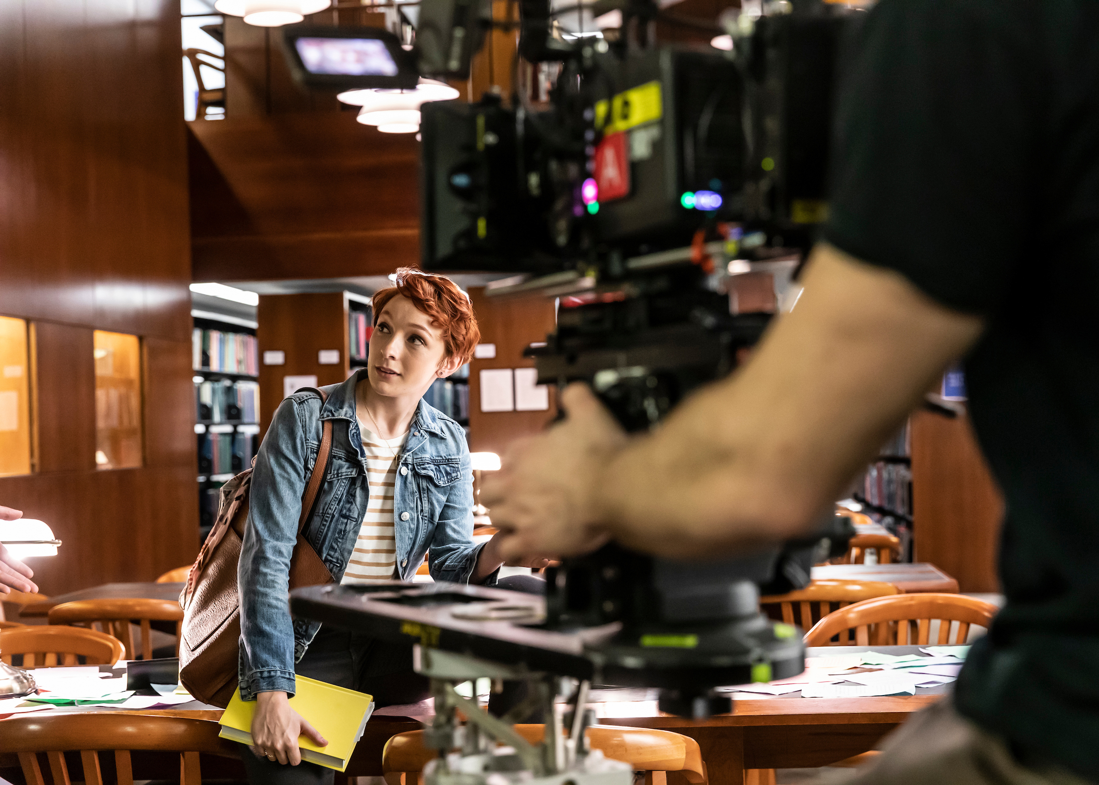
Query: Tell me how far into the scene the brown leather backpack @ [221, 585] sits, measured from the camera. Measure in metres. Leave out the unit.
Result: 3.03
Query: Compute the norm of the vector from the yellow notebook @ [319, 714] to the woman with red hair @ [358, 518]. Measure in metres. Leave out the unit.
Result: 0.40
Query: Please tell me whether the woman with red hair @ [358, 518] or the point at [1040, 454] is farther from the camera.
Result: woman with red hair @ [358, 518]
Query: Along the viewing direction, how far away is the yellow notebook @ [319, 714] (metres)? Leave out the unit.
Result: 2.81
Query: camera-to-point at [671, 291] minus camera-to-point at [1025, 31] (metres)? Leave out the unit.
Result: 0.30
Query: The point at [847, 192] — depth (metres)? Leave out the unit.
Result: 1.59
